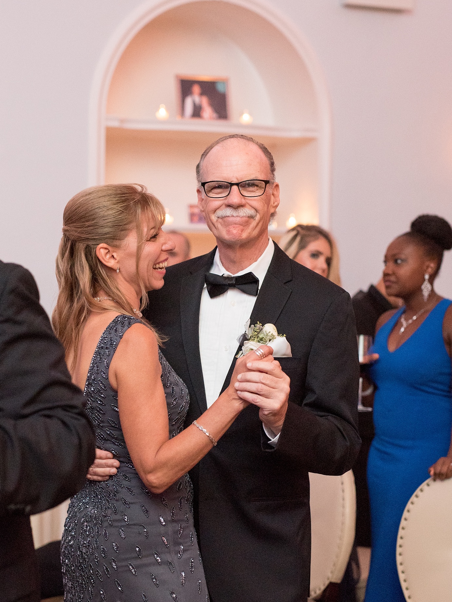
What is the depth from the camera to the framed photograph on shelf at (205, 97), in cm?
486.3
